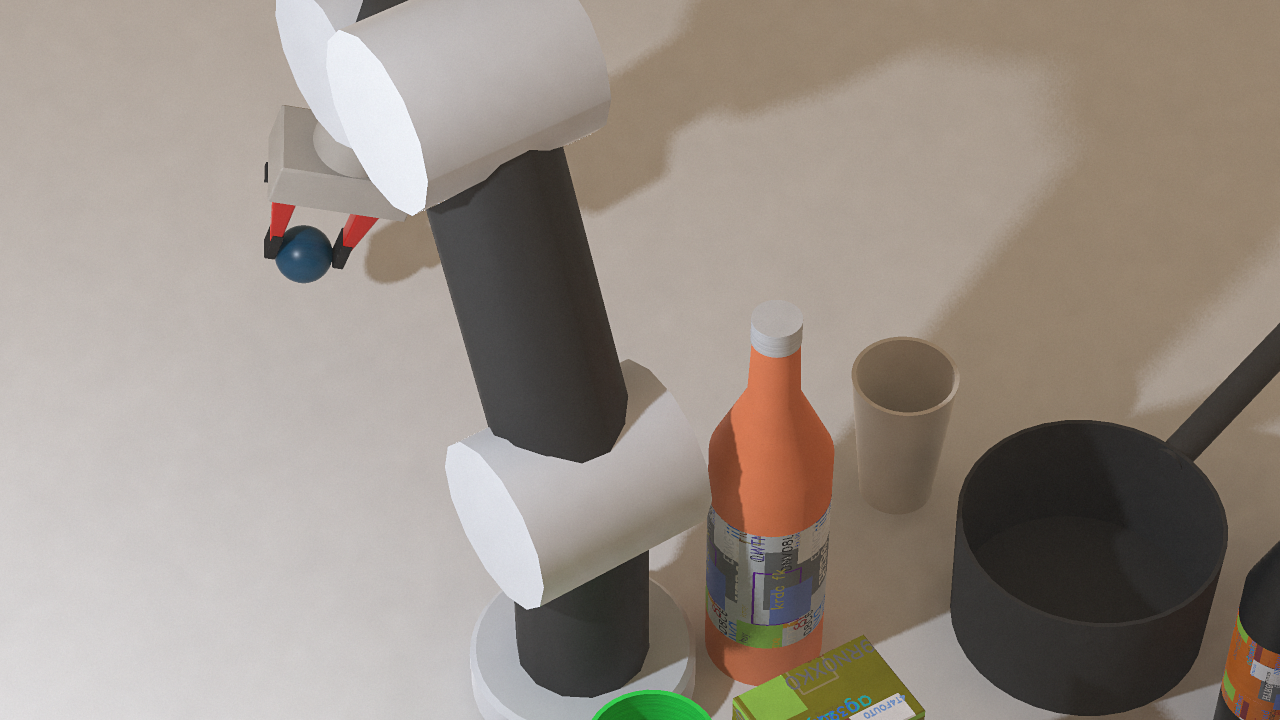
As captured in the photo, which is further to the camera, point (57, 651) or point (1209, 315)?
point (1209, 315)

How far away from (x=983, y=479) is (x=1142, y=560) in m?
0.13

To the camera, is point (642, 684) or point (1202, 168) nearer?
point (642, 684)

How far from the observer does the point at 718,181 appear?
2.22 metres

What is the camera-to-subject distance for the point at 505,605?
75.00 inches

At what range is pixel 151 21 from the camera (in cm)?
235.0

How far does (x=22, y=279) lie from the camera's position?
215.5cm

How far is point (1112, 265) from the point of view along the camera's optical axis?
2160 mm

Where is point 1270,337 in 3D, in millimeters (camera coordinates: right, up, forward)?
(414, 15, 1955)

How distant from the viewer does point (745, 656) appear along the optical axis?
6.182 feet

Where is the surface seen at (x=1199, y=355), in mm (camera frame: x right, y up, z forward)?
(395, 3, 2099)

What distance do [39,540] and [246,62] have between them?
0.49 meters

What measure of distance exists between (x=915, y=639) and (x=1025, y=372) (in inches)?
9.95

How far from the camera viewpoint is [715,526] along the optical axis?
1817mm

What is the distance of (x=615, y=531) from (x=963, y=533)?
25.8 centimetres

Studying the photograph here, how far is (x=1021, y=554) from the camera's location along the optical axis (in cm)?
197.2

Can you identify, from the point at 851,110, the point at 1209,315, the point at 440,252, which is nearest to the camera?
the point at 440,252
